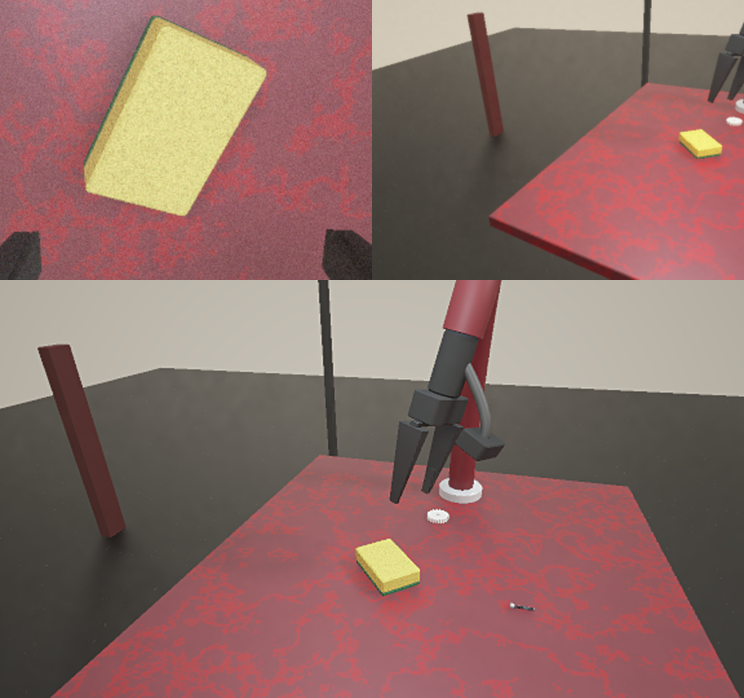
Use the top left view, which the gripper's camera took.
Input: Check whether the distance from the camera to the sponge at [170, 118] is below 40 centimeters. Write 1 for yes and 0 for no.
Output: 1
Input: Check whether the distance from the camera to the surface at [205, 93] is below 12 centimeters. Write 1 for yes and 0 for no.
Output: 0
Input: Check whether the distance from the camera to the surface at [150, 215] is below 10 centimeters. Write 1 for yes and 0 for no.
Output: 0
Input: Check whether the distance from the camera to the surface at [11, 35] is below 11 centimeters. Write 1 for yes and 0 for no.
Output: 0
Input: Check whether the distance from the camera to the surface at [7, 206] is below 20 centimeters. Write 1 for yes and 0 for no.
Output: 0
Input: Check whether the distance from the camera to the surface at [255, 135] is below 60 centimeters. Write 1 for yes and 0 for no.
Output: 1
